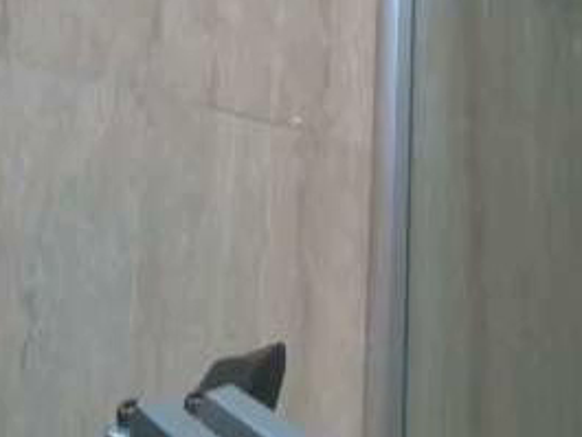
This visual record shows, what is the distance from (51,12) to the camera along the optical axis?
0.680 meters

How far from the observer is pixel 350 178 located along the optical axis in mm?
797

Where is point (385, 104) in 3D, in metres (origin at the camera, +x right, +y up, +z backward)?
(0.107, 0.098, -0.808)

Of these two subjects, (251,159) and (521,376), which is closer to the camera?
(521,376)

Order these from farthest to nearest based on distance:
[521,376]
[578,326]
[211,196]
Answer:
1. [211,196]
2. [521,376]
3. [578,326]

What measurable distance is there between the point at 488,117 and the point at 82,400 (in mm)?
440

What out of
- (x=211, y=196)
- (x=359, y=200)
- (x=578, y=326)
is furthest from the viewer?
(x=359, y=200)

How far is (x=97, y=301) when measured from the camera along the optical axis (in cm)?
67.6

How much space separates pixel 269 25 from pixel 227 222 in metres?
0.167

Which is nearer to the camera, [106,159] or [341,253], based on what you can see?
[106,159]

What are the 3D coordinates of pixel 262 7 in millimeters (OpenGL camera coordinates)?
(-30, 170, -771)

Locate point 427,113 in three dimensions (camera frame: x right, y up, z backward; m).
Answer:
(0.153, 0.090, -0.796)

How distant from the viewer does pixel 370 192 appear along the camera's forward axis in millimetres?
805

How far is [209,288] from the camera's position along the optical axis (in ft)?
2.360

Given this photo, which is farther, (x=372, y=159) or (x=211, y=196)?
(x=372, y=159)

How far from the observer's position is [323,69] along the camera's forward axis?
2.610ft

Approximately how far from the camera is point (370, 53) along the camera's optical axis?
32.43 inches

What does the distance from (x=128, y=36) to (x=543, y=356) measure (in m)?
0.448

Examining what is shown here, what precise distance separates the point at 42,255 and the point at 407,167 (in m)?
0.365

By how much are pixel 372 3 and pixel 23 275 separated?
426 millimetres

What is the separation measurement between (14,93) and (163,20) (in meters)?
0.143

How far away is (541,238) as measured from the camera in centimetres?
65.1

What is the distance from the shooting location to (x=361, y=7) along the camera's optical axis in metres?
0.825
